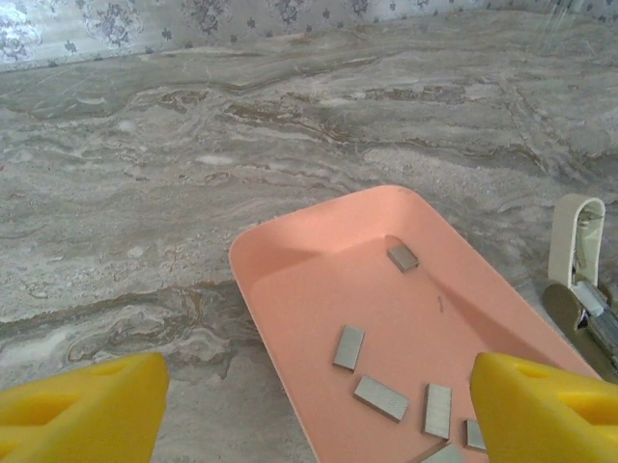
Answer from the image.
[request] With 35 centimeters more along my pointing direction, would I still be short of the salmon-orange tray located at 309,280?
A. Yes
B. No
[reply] B
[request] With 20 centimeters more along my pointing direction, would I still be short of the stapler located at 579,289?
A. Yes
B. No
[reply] B
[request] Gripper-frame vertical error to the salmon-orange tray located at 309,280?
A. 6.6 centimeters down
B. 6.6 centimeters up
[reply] A
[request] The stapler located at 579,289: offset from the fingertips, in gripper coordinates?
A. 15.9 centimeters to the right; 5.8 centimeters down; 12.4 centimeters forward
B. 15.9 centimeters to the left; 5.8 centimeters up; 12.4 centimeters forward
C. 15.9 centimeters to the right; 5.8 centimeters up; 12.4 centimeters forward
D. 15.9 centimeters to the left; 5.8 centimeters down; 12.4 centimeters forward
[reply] A
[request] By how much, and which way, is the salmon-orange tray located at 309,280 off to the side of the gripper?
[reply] 0.6 centimeters to the left
